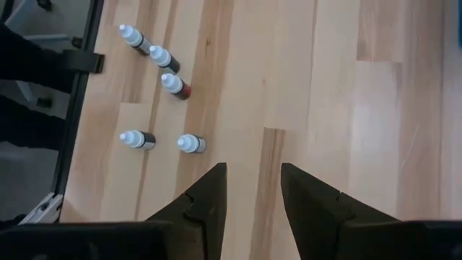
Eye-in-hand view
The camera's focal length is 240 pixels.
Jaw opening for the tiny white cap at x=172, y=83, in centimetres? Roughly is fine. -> 2 centimetres.
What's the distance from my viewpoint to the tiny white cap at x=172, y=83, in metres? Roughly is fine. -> 0.23 metres.
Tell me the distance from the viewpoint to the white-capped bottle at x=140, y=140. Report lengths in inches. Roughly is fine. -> 10 inches.
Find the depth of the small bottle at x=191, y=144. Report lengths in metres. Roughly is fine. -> 0.22 metres.
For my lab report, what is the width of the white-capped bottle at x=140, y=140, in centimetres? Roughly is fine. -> 2 centimetres.
